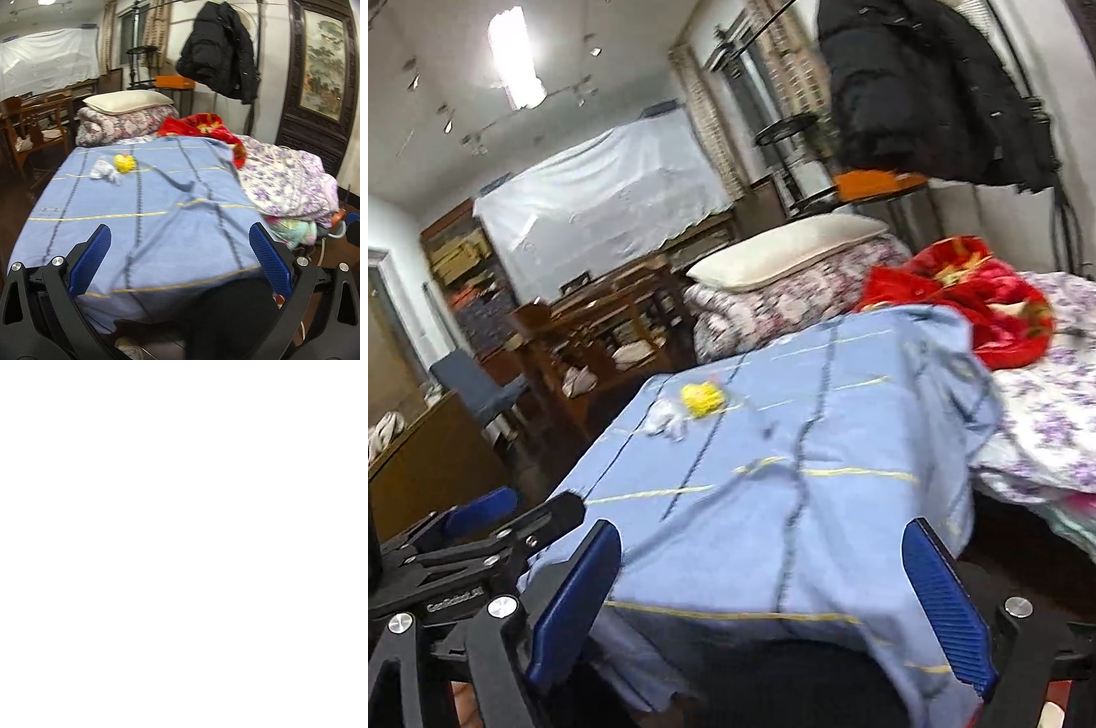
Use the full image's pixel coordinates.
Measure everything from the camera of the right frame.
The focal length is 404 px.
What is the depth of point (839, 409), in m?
0.433
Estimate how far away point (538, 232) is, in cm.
267.1
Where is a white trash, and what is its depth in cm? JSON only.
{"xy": [666, 422], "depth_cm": 55.4}
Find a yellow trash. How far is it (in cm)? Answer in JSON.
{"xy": [702, 400], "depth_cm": 55.1}
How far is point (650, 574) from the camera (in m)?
0.326
